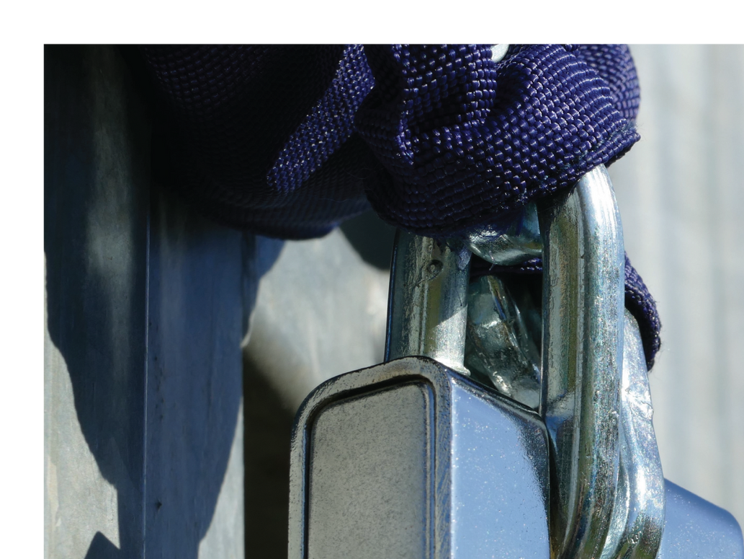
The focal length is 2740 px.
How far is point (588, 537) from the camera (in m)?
0.37
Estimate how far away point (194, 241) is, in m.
0.43
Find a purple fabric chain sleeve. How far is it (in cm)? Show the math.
Location: (386, 130)
Edge pixels: (153, 118), (636, 138)
Size in the image = sqrt((636 - 153)^2 + (138 - 118)^2) = 483 px
True size: about 7.0 cm
Depth = focal length * true size / size in the image = 2740 * 7.0 / 483 = 39.7 cm
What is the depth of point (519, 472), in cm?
35.9
